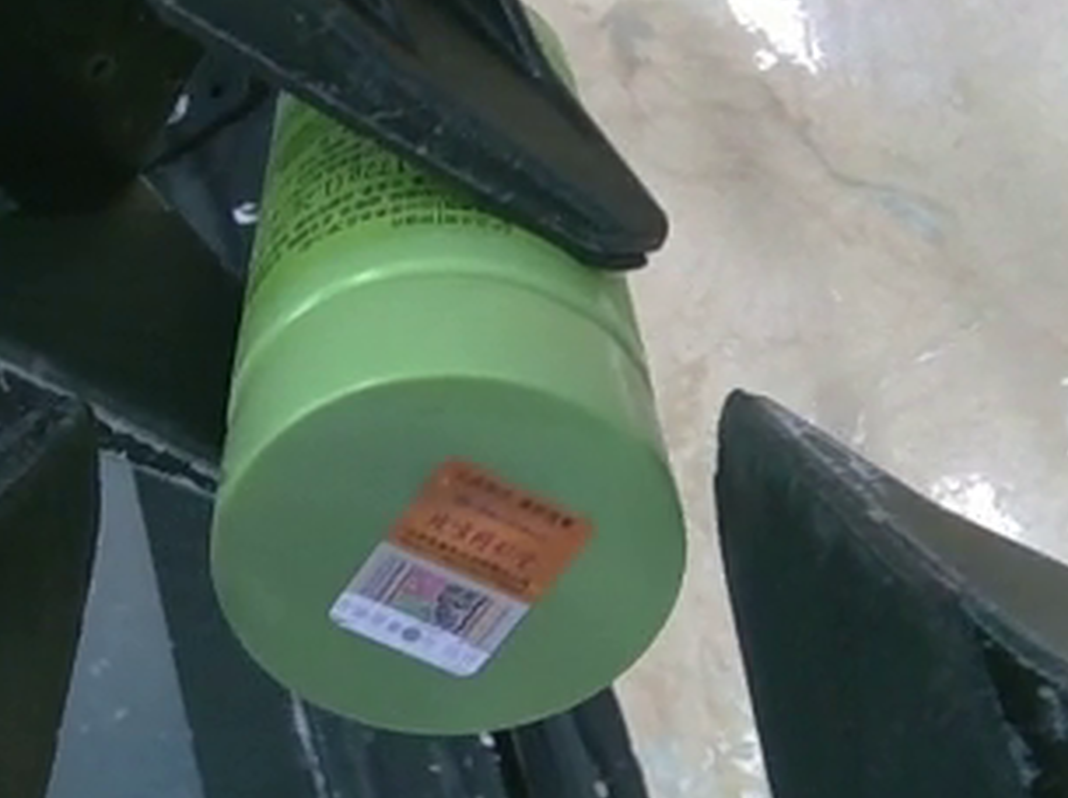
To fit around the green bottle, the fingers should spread 1.8 inches.
